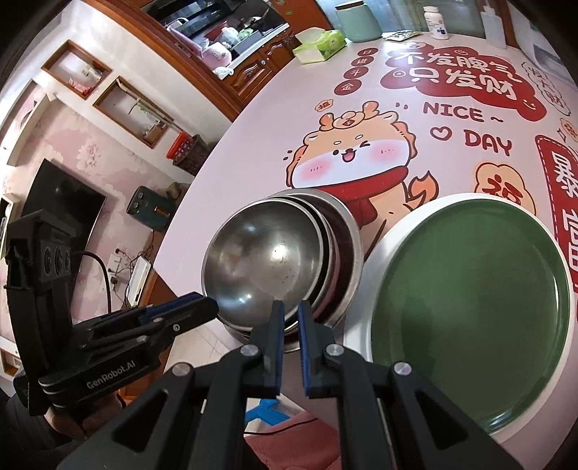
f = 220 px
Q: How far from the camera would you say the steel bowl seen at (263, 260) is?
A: 18.4 centimetres.
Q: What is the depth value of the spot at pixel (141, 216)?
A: 119.2 centimetres.
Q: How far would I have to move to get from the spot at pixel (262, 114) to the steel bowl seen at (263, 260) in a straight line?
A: 41.0 centimetres.
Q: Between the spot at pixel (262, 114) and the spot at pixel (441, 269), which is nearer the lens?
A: The spot at pixel (441, 269).
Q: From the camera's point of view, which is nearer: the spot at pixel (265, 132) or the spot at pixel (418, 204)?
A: The spot at pixel (418, 204).
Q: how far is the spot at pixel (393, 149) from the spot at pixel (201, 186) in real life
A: 38.2 centimetres.
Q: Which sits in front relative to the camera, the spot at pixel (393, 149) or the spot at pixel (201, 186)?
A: The spot at pixel (393, 149).
